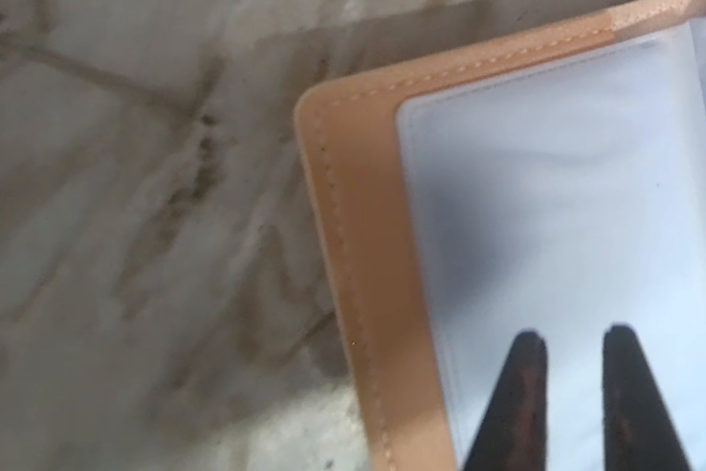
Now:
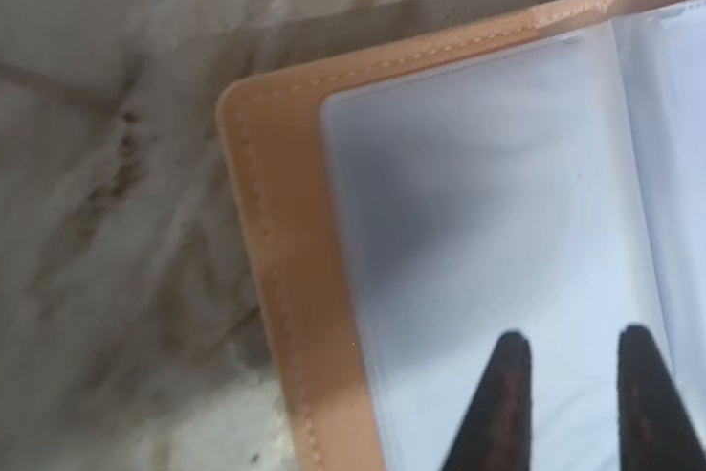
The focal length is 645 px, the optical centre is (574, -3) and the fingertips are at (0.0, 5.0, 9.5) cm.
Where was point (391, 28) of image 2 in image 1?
[464, 30]
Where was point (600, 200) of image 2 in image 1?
[677, 211]
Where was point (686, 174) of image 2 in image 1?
out of view
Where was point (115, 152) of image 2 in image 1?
[194, 155]
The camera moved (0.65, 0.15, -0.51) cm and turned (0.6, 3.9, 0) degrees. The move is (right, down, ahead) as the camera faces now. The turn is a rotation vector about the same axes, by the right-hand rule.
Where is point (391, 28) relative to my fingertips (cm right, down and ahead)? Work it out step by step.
In image 1: (464, 30)
Lens distortion: small
Corrected for the turn = (464, 30) rotated by (-0.6, -3.9, 0) degrees = (418, 37)
Parallax in x = 418 - 391 = 27 px
Pixels from centre = 418 - 574 = -156 px
Depth = (focal length · move right - pixels from centre · move ahead) / parallax = (645 · 0.65 - (-156) · (-0.51)) / 27 = (419.25 - 79.56) / 27 = 339.69 / 27 = 12.6 cm
Right of the camera = (x - centre x) · depth / focal length = (391 - 574) · 12.6 / 645 = -3.6 cm
Down from the camera = (y - centre y) · depth / focal length = (28 - (-3)) · 12.6 / 645 = 0.6 cm
From the fingertips = (right, down, depth) - fingertips = (-3.6, 0.6, 12.6) - (0.0, 5.0, 9.5) = (-3.6, -4.4, 3.1) cm
Between the fingers? no
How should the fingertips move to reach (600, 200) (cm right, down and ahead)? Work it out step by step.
In image 1: (677, 211)
Lens distortion: small
Corrected for the turn = (677, 211) rotated by (-0.6, -3.9, 0) degrees = (633, 217)
Parallax in x = 633 - 600 = 33 px
Pixels from centre = 633 - 574 = 59 px
Depth = (focal length · move right - pixels from centre · move ahead) / parallax = (645 · 0.65 - 59 · (-0.51)) / 33 = (419.25 - (-30.09)) / 33 = 449.34 / 33 = 13.6 cm
Right of the camera ≈ 0.5 cm
Down from the camera ≈ 4.0 cm
From the fingertips = (right, down, depth) - fingertips = (0.5, 4.0, 13.6) - (0.0, 5.0, 9.5) = (0.5, -1.0, 4.1) cm
Between the fingers? no
